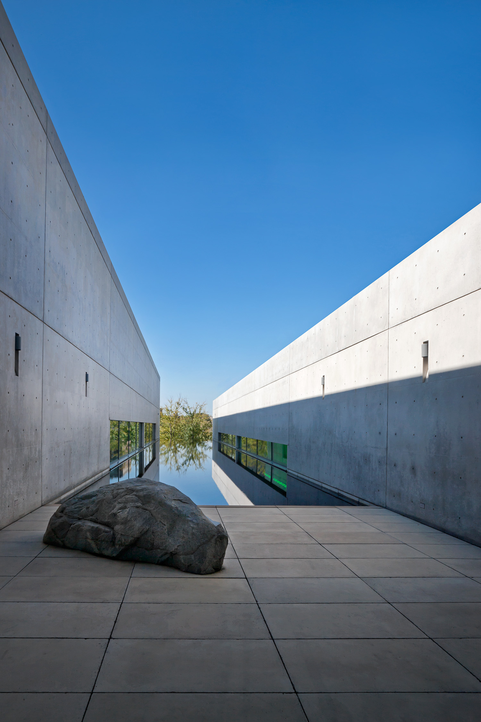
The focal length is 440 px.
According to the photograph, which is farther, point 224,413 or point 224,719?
point 224,413

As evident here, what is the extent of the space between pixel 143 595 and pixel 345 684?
168 cm

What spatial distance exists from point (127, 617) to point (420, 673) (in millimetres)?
1811

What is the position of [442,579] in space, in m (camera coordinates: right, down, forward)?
(1.81, 1.95, 3.91)

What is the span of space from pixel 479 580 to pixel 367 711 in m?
2.46

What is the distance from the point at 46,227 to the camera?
6797 mm

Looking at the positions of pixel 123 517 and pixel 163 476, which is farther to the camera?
pixel 163 476

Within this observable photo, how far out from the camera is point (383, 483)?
7750 millimetres

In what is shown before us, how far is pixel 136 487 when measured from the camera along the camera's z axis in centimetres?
450

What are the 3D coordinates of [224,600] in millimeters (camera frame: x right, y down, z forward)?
(-119, 1791, 3262)

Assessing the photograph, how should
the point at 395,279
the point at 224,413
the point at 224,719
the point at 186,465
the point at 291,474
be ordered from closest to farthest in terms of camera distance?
the point at 224,719, the point at 395,279, the point at 291,474, the point at 186,465, the point at 224,413

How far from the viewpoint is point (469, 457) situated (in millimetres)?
5391

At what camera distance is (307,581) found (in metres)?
3.73

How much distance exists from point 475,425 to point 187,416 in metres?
44.3

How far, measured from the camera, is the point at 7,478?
5.30 m

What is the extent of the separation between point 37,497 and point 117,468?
7832 millimetres

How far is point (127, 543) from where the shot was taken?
4.09 metres

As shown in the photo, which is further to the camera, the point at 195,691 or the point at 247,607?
the point at 247,607

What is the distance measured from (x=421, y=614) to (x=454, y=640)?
40 cm

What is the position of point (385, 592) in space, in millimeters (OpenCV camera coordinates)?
(1172, 1873, 3533)

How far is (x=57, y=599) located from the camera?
319 cm

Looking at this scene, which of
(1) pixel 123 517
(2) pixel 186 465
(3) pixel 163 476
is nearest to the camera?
(1) pixel 123 517

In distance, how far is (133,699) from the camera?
6.68 feet
